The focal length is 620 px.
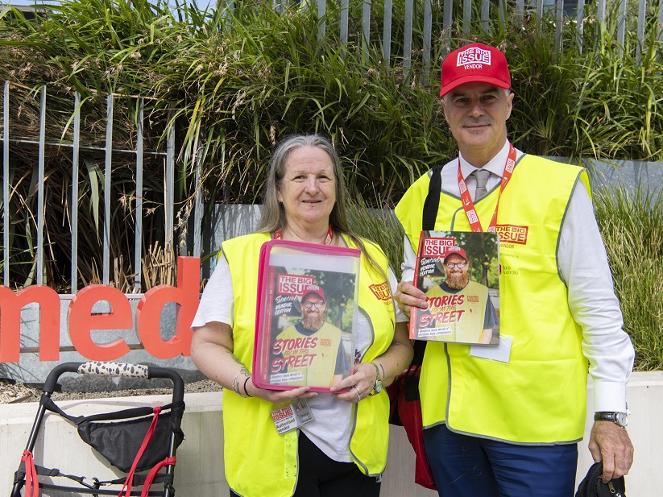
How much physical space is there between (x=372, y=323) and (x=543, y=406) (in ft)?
2.03

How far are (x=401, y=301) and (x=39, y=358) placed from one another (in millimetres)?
2541

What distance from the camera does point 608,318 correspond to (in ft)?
6.66

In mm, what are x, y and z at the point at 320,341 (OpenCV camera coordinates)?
(-37, 297, 2004)

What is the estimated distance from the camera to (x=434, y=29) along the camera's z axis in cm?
565

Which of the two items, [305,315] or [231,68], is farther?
[231,68]

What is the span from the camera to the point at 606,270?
6.74 ft

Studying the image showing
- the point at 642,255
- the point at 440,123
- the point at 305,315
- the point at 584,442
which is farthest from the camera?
the point at 440,123

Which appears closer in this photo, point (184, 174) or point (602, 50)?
point (184, 174)

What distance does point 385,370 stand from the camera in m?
2.20

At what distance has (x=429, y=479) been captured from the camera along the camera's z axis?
242 centimetres

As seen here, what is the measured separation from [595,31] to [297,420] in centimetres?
514

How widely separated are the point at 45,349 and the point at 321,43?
2.99 meters

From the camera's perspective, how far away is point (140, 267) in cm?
420

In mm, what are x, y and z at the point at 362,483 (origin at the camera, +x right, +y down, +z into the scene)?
(109, 826, 2198)

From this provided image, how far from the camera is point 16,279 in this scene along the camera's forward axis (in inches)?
170

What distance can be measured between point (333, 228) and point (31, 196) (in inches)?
102

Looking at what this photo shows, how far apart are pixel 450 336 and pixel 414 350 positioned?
0.40 metres

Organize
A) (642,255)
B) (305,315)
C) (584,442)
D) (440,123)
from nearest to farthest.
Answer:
(305,315) → (584,442) → (642,255) → (440,123)

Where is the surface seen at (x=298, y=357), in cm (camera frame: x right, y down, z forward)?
(-11, 34, 198)

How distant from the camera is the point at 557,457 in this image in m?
2.10

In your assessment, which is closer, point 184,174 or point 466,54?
point 466,54

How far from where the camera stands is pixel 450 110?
2217mm
